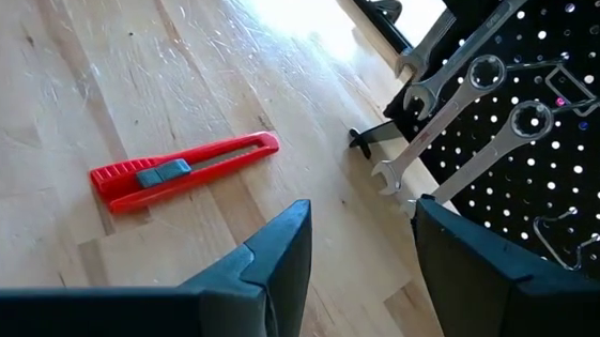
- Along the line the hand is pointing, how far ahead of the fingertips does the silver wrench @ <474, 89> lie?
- 119 millimetres
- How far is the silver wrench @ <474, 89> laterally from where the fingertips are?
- right: 77 millimetres
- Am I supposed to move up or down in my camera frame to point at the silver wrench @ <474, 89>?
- up
